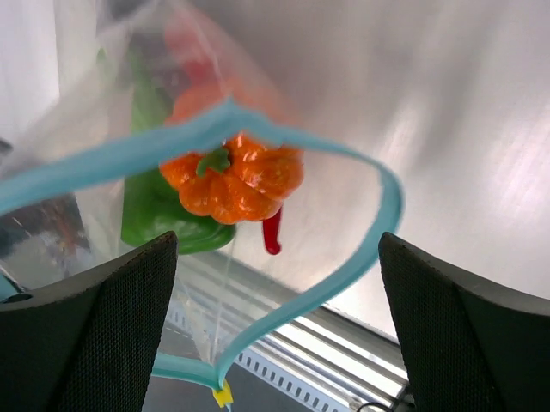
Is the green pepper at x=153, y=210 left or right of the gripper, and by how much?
96 mm to the left
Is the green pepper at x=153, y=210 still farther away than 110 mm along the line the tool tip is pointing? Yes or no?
no
